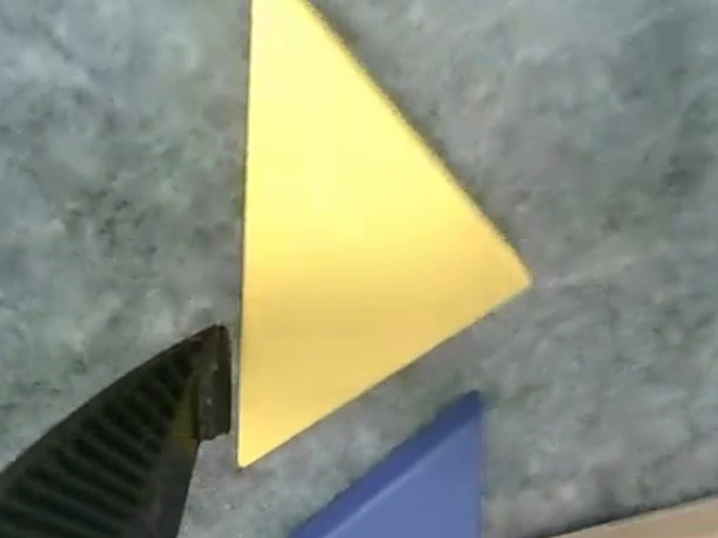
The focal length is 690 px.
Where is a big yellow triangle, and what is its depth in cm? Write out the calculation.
Pixel: (339, 224)
Endpoints: (244, 210), (487, 217)
Span in pixels = sqrt((487 - 244)^2 + (217 - 210)^2) = 243 px
Real span ≈ 4.2 cm
Distance from the camera = focal length * real span / span in pixels = 690 * 4.2 / 243 = 11.9 cm
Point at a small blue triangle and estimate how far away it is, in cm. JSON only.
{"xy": [401, 507], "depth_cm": 15.2}
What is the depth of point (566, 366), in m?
0.142
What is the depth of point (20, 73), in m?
0.113
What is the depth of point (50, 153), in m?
0.120
